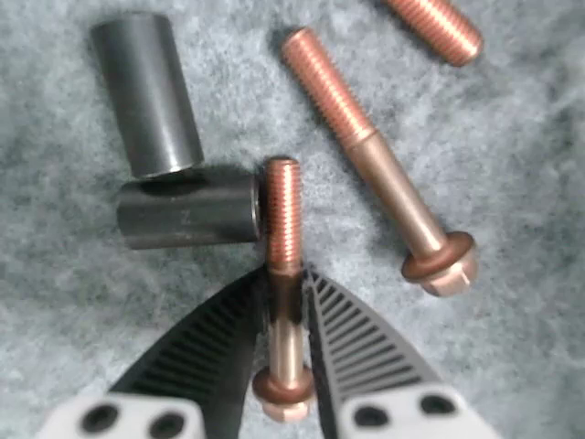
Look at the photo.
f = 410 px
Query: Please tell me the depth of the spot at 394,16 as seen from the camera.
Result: ~10.3 cm
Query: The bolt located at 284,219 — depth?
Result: ~11.5 cm
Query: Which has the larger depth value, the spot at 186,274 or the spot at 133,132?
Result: the spot at 186,274
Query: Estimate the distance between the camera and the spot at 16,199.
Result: ~11.7 cm
